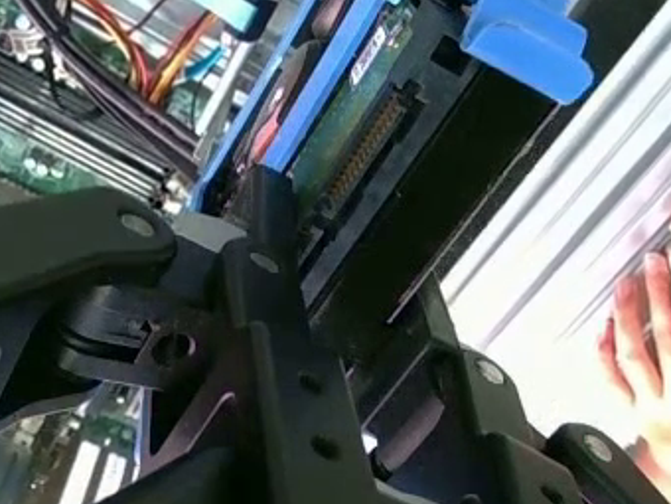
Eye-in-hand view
The estimated depth of the spot at column 595, row 335 from the camera is 20.2 inches.
Relative to the camera, the spot at column 111, row 200 sits at a depth of 4.3 inches.
The direct distance between the spot at column 285, row 178 and the spot at column 111, row 200 works out to 1.9 inches.
Between the spot at column 220, row 281 and the spot at column 403, row 238, the one more in the foreground is the spot at column 220, row 281.
The camera sees the spot at column 285, row 178 at a depth of 6.0 inches.
From where the picture was taken, the spot at column 429, row 418 is about 4.8 inches away.
The range from the camera to the spot at column 624, row 503 is 4.3 inches.
